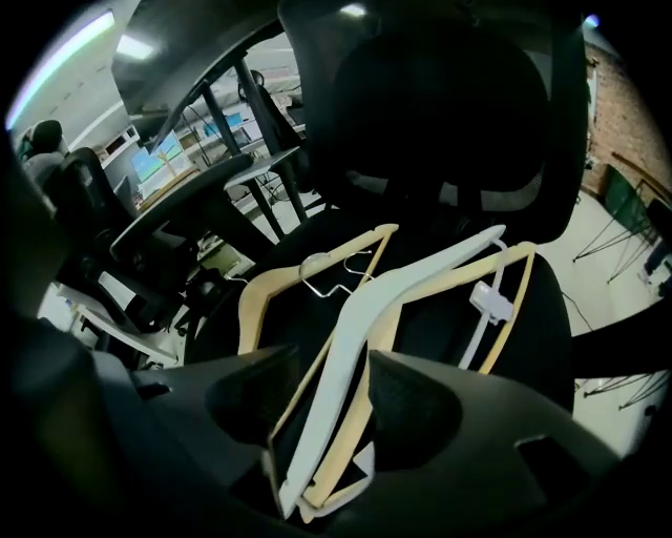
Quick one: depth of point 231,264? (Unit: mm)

1178 millimeters.

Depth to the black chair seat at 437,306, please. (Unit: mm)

160 millimeters.

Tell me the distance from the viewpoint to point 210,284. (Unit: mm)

759 millimeters.

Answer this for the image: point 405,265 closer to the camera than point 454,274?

Nope.

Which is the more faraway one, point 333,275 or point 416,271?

Point 333,275.

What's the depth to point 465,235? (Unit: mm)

213 millimeters.

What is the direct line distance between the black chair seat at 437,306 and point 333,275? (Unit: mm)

141 millimeters.

